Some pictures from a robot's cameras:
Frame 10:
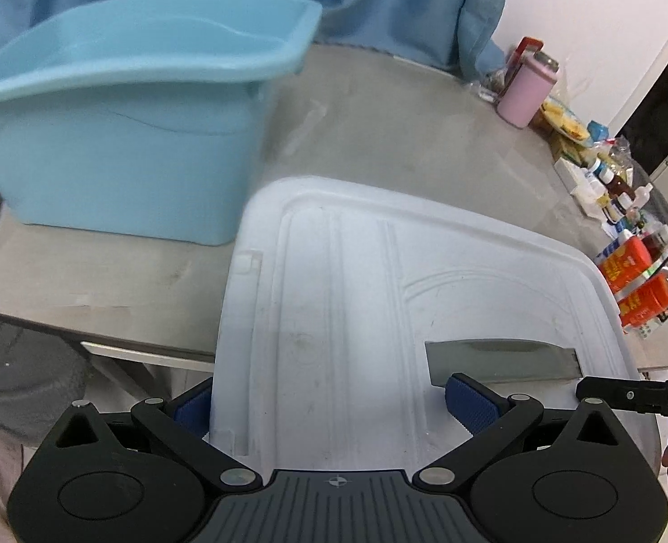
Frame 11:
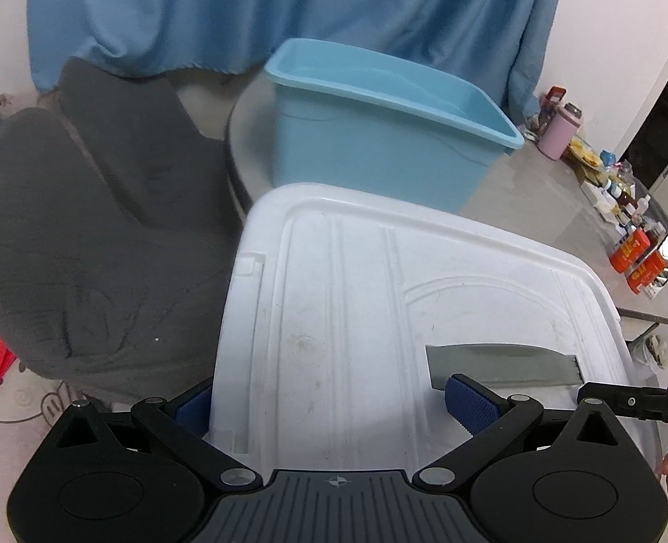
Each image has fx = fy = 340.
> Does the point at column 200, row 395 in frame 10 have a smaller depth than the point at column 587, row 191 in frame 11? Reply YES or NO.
YES
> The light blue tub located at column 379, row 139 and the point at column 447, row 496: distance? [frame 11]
0.372 m
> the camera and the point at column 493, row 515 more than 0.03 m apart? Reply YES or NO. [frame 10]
YES
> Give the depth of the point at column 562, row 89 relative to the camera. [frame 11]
0.868 m
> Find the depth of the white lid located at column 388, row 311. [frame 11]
0.163 m
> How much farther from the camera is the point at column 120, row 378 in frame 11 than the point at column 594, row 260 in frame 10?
0.103 m
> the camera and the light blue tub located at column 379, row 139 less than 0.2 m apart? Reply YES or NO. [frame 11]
NO
